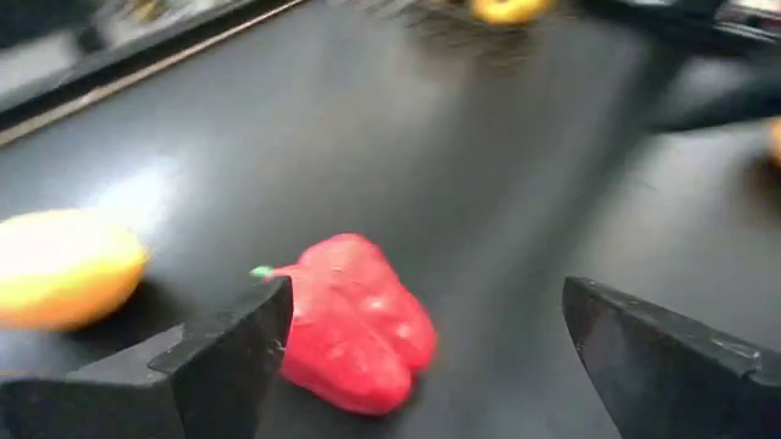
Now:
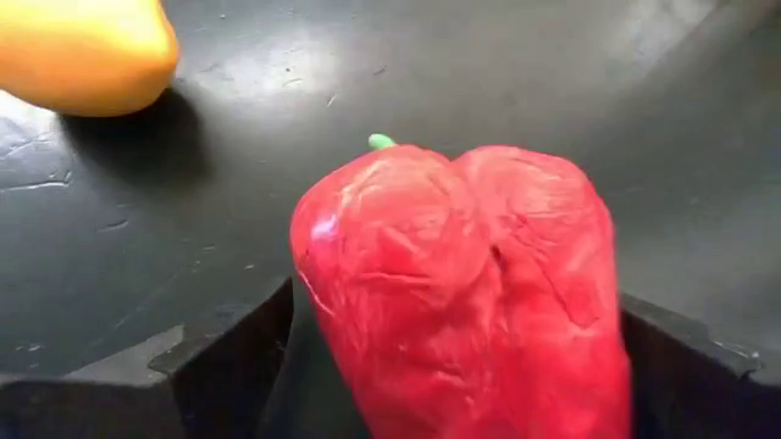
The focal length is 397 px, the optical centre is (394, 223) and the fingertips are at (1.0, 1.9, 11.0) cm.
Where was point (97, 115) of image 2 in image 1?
[97, 318]
